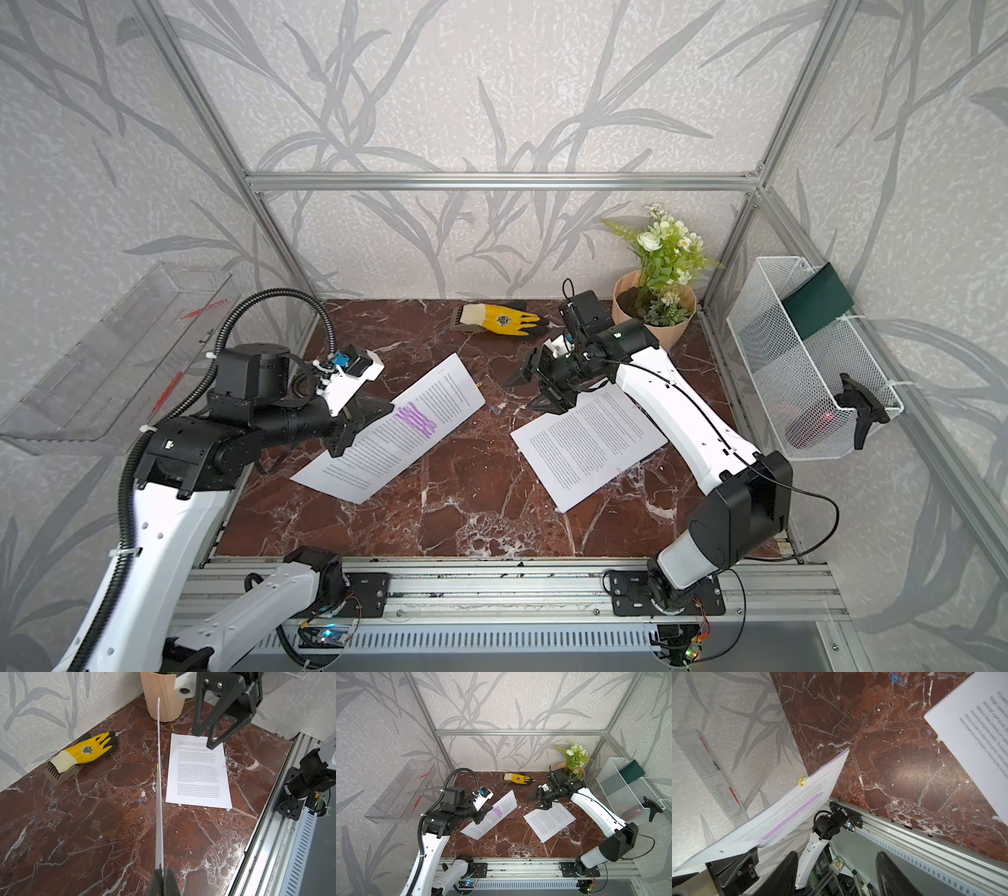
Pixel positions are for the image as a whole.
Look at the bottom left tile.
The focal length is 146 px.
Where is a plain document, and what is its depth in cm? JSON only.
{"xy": [198, 772], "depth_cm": 53.0}
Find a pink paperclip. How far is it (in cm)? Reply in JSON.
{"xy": [225, 766], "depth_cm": 54.5}
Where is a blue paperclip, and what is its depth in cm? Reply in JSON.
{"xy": [140, 800], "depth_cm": 47.4}
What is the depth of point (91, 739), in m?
0.56
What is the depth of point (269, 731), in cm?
68.9
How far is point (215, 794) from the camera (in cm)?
49.1
